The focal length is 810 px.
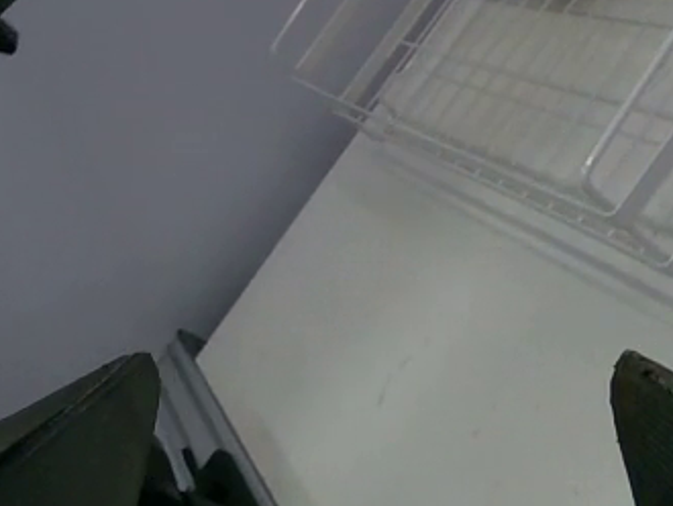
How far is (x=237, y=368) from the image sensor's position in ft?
2.444

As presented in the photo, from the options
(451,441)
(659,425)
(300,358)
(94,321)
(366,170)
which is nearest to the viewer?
(659,425)

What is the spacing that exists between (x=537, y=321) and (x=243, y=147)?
1.286 ft

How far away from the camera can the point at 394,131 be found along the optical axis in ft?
2.417

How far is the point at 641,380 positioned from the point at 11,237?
70.2 cm

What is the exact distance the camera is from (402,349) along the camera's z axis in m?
0.591

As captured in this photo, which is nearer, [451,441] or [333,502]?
[451,441]

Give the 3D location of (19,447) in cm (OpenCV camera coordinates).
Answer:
(-3.8, 2.4, 9.9)

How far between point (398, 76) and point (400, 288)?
255 millimetres

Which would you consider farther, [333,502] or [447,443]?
[333,502]

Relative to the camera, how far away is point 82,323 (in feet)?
2.621

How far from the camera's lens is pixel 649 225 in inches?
18.95

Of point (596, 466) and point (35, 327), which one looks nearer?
point (596, 466)

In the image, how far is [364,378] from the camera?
60.7 centimetres

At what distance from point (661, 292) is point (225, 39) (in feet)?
1.552

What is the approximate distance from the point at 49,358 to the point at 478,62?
1.623ft

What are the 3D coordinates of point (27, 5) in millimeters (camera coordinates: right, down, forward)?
(-254, -204, 675)

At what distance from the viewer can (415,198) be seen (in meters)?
0.669

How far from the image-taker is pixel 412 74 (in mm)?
771

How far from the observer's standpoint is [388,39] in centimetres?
78.7

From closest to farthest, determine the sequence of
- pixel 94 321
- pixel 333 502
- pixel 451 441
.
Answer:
pixel 451 441
pixel 333 502
pixel 94 321

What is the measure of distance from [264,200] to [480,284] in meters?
0.328

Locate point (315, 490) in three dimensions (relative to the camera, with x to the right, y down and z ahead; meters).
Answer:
(-0.015, 0.174, 0.587)
